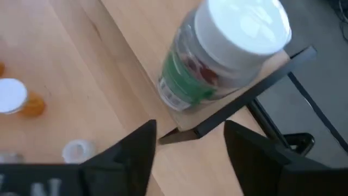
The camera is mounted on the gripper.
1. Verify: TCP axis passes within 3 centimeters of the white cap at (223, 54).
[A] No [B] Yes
[A]
